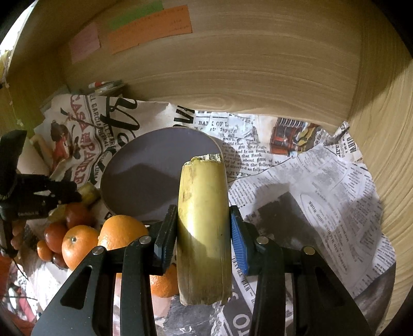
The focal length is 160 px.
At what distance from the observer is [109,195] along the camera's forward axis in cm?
20.3

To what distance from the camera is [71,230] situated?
0.134 metres

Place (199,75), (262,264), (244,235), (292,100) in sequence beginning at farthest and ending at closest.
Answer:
(199,75)
(292,100)
(244,235)
(262,264)

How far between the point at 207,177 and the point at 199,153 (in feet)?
0.484

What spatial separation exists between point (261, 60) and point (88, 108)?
33.9cm

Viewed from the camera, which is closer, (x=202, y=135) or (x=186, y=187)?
(x=186, y=187)

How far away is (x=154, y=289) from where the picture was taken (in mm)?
107

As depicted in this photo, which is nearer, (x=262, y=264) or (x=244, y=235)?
(x=262, y=264)

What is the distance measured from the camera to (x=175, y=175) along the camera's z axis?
23.4 centimetres

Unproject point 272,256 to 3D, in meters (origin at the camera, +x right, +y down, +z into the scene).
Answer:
(0.033, 0.040, 0.063)

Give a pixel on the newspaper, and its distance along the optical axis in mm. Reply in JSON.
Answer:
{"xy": [322, 185], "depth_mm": 195}

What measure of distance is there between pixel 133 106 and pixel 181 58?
132mm

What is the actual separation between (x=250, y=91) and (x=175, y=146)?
173mm

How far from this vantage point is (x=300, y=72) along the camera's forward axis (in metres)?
0.198

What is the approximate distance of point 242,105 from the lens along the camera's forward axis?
287 millimetres

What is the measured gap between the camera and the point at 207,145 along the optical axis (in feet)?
0.843

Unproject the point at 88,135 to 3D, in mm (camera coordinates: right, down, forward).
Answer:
(-252, -78, 281)

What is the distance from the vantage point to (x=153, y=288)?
108 mm
